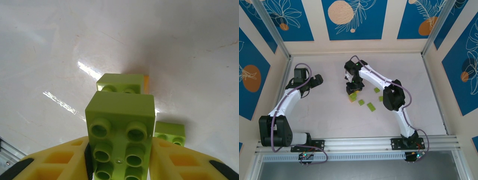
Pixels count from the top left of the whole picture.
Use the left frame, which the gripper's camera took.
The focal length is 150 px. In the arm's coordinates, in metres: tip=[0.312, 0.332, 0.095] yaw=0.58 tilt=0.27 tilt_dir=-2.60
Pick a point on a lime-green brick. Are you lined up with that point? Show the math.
Lime-green brick: at (120, 127)
Going straight down, the gripper lands at: (121, 142)
Error right in the image ≈ 0.004 m
Error up in the image ≈ 0.025 m
Image right, in the arm's axes = (cos(yaw), sin(yaw)) = (cos(0.58), sin(0.58)) = (0.836, 0.548)
Image up, in the arm's axes = (-sin(yaw), cos(yaw)) = (-0.548, 0.836)
Move = error right × image right + error up × image up = 0.004 × (0.836, 0.548) + 0.025 × (-0.548, 0.836) = (-0.010, 0.023) m
Goal = tip + move = (0.312, 0.332) + (-0.010, 0.023) = (0.302, 0.355) m
Length of the move = √((-0.010)² + 0.023²) = 0.025 m
Lined up (within 0.02 m)? 0.025 ≥ 0.02, so no
